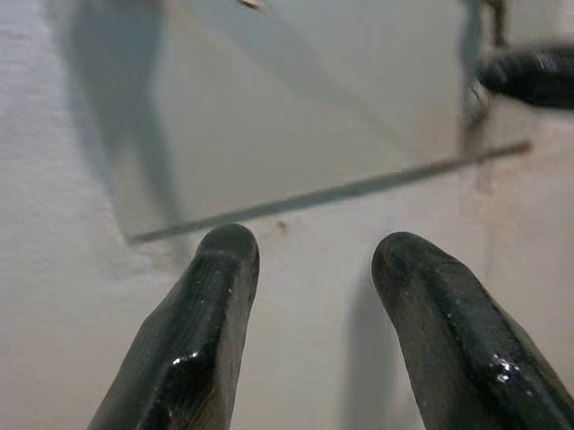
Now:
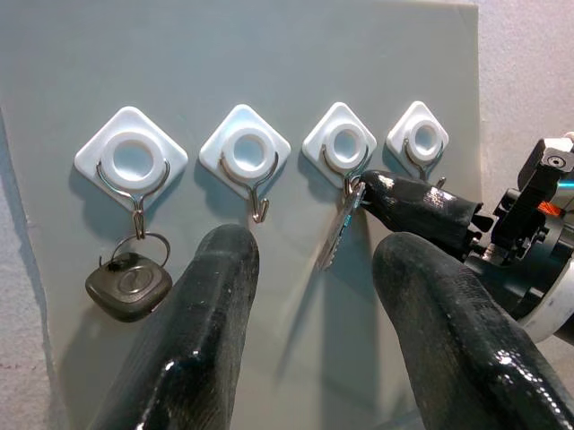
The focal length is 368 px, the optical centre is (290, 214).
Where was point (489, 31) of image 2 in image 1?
out of view
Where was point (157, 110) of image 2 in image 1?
out of view
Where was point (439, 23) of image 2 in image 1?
out of view
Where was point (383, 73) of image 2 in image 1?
out of view
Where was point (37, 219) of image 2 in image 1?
out of view
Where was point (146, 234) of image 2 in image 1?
out of view
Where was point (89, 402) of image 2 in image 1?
[107, 81]
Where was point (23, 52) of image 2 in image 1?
out of view
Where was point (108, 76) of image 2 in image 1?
out of view
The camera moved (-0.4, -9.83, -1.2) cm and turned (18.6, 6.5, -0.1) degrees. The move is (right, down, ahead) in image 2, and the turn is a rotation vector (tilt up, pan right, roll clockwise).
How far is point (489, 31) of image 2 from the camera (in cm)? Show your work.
Same point in image 1: out of view, so can't triangulate
Depth by eye ~ 28.1 cm
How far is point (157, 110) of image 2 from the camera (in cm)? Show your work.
Same point in image 1: out of view, so can't triangulate
Depth by eye ~ 17.8 cm
